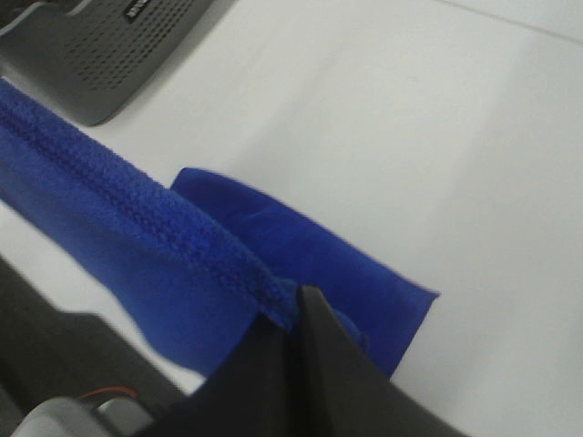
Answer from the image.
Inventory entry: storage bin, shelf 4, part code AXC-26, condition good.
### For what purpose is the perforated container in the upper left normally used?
Holding or storing items.

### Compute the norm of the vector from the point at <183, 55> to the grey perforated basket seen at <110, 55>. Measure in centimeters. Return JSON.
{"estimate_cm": 11.1}

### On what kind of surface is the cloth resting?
The cloth is resting on a plain, pale, flat surface.

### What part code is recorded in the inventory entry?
The recorded part code is AXC-26.

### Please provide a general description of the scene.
A piece of blue fabric lies partly spread out, with one portion raised toward the left edge of the view. A dark, blurred gripper part occupies the lower centre, and a grey item with holes is partly visible in the upper left corner. Other blurred objects appear in the lower left.

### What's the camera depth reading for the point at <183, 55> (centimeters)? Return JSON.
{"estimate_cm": 65.6}

